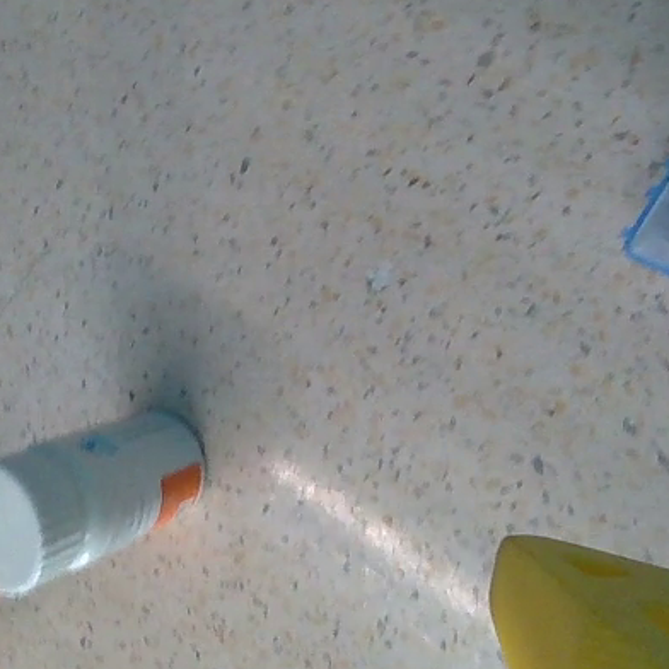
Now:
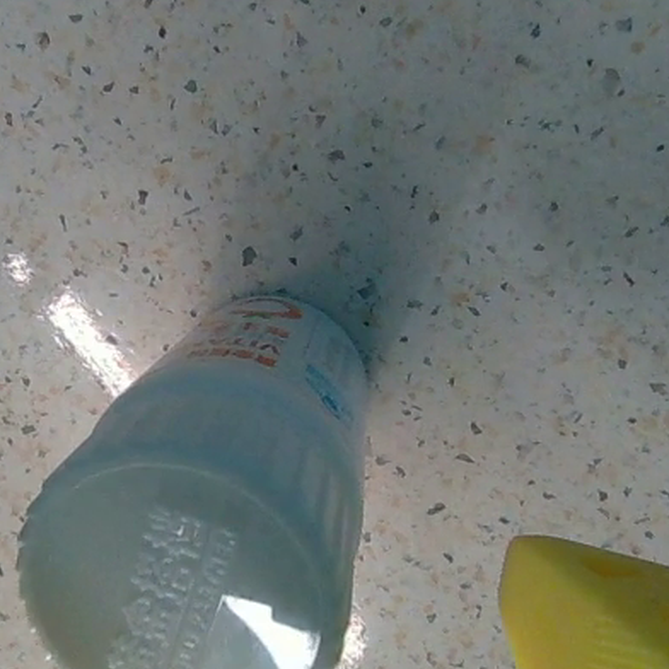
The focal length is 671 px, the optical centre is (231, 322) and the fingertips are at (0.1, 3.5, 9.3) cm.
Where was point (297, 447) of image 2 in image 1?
[52, 472]
